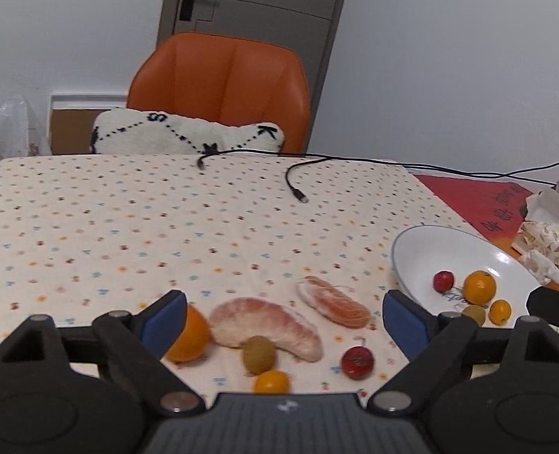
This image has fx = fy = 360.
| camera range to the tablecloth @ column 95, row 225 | 34.4cm. |
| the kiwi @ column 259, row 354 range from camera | 23.8cm. |
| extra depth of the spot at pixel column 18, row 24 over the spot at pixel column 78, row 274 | 81.3cm. |
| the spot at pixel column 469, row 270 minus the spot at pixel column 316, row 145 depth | -150.8cm. |
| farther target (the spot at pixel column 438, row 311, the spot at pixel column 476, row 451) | The spot at pixel column 438, row 311. |
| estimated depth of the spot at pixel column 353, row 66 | 156.1cm. |
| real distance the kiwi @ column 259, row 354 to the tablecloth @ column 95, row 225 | 22.3cm. |
